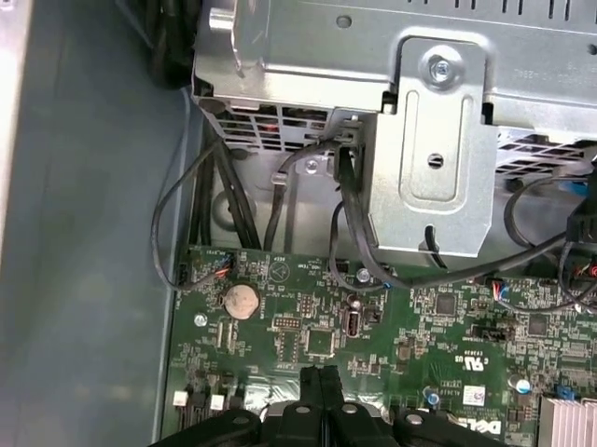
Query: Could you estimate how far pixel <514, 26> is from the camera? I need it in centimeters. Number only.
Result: 14.4
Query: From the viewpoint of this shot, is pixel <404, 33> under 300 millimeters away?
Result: yep
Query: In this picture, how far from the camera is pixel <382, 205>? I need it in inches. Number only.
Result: 5.6
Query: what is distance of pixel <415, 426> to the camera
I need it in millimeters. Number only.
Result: 97
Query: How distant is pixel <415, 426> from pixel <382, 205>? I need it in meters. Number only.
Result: 0.076
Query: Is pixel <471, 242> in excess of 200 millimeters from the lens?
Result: nope
